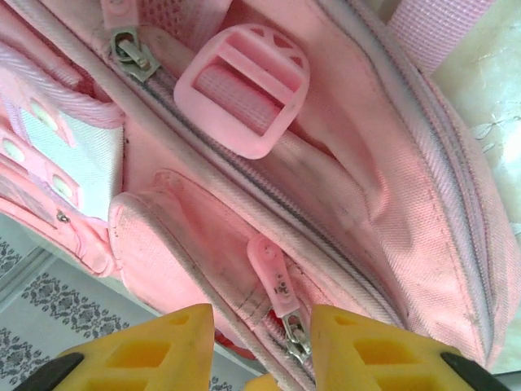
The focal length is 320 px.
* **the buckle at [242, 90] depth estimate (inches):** 3.9
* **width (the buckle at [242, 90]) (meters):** 0.036
